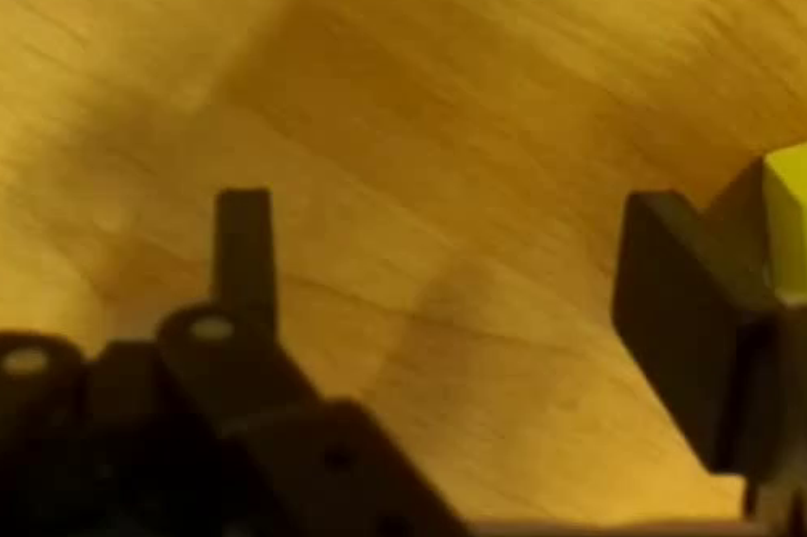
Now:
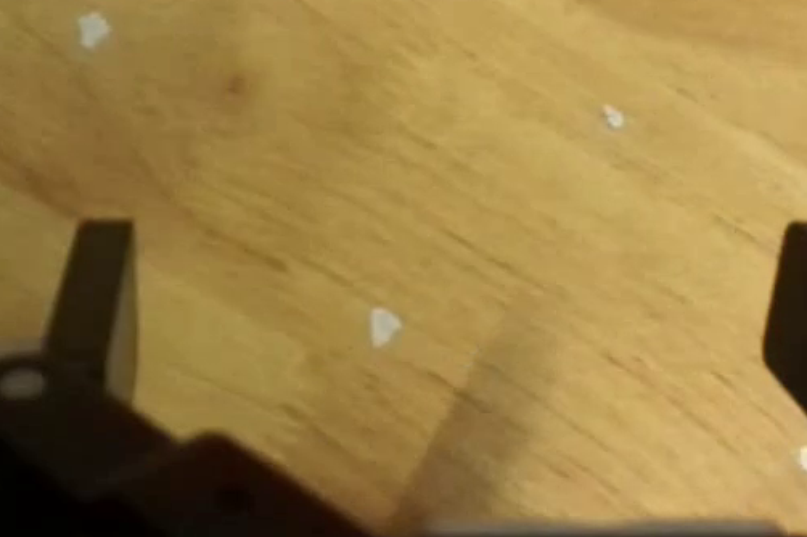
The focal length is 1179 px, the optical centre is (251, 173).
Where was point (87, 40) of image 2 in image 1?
out of view
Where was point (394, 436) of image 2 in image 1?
out of view
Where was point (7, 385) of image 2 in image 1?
on the gripper
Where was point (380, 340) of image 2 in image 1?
out of view
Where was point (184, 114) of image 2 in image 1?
out of view
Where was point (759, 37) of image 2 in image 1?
out of view
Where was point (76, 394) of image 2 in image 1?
on the gripper
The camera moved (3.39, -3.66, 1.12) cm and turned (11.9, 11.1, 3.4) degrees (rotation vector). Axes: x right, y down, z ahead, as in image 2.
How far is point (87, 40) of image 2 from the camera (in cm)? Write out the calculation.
In image 1: out of view, so can't triangulate
Estimated depth ≈ 19.2 cm
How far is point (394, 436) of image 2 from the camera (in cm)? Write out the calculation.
In image 1: out of view, so can't triangulate
Estimated depth ≈ 20.8 cm
